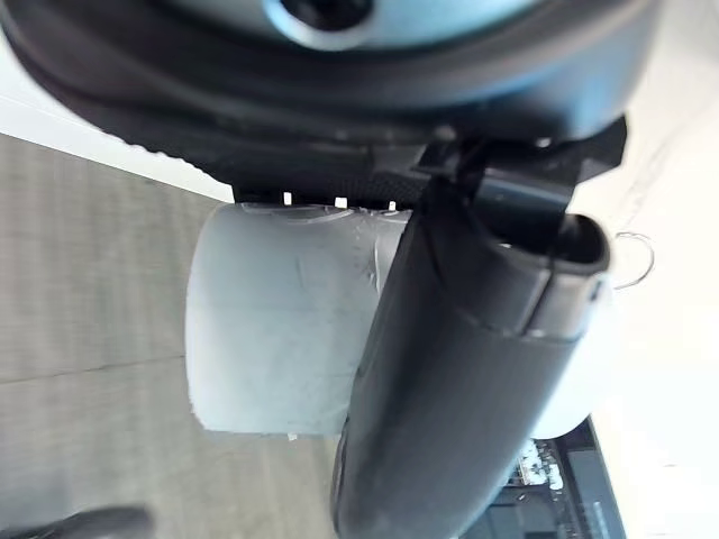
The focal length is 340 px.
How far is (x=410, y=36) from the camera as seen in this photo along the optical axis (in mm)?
40

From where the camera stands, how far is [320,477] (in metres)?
0.81

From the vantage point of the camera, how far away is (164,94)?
1.84 inches

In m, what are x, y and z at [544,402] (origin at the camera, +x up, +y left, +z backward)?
(-0.021, -0.030, -0.061)

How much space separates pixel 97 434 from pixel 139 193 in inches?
17.24

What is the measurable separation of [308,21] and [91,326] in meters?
0.68

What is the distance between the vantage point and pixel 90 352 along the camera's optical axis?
0.53 meters

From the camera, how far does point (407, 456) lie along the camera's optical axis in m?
0.07

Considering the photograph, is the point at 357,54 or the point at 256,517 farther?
the point at 256,517

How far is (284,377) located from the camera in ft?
0.31

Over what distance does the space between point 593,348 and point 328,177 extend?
8.8 cm

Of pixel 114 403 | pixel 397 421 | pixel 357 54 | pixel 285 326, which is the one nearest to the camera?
pixel 357 54

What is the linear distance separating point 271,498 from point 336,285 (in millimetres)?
772

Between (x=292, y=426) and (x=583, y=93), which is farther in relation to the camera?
(x=292, y=426)

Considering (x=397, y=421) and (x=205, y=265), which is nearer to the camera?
(x=397, y=421)

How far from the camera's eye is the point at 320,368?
0.09 m

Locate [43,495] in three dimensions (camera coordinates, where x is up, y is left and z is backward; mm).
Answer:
(-278, 435, -439)

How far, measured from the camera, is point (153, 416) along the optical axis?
573mm

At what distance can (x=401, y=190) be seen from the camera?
0.291ft

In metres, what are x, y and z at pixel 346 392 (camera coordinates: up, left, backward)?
(-0.030, 0.008, -0.093)

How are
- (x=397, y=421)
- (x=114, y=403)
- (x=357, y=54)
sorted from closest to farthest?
(x=357, y=54), (x=397, y=421), (x=114, y=403)

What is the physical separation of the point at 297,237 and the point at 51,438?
600 millimetres
